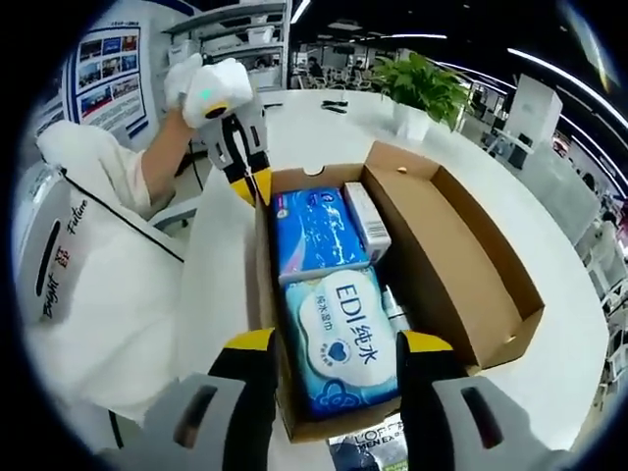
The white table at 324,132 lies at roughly 60.9 cm from the camera.
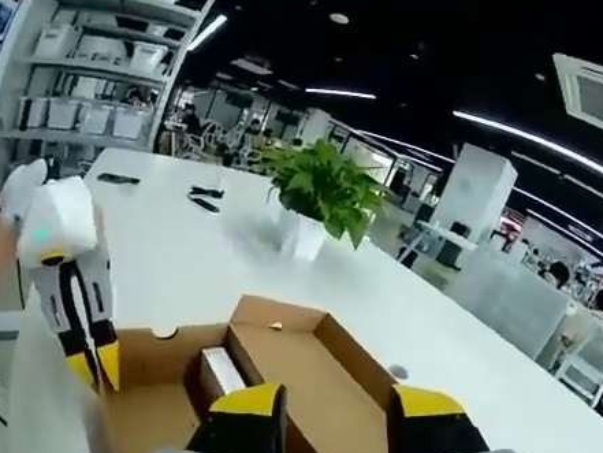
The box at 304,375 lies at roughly 28.8 cm from the camera.
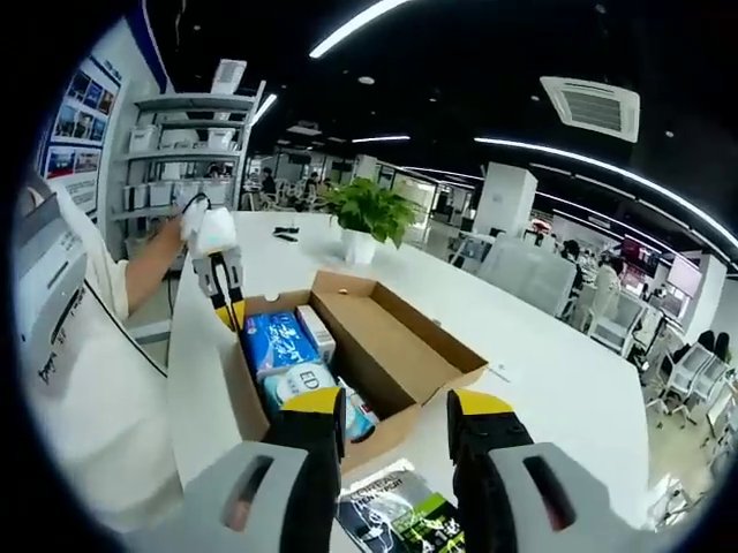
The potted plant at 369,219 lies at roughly 83.4 cm from the camera.
